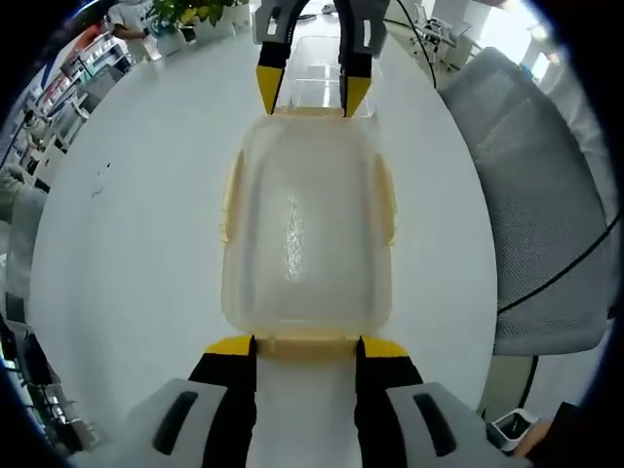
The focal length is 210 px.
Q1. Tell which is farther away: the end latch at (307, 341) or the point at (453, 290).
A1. The point at (453, 290)

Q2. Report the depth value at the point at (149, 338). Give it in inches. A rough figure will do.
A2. 6 inches

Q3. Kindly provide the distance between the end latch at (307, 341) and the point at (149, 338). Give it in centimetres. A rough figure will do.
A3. 18 centimetres

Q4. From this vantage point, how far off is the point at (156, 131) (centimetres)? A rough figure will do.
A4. 23 centimetres

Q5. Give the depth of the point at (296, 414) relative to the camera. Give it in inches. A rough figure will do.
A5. 5 inches

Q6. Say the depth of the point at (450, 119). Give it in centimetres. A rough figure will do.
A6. 23 centimetres

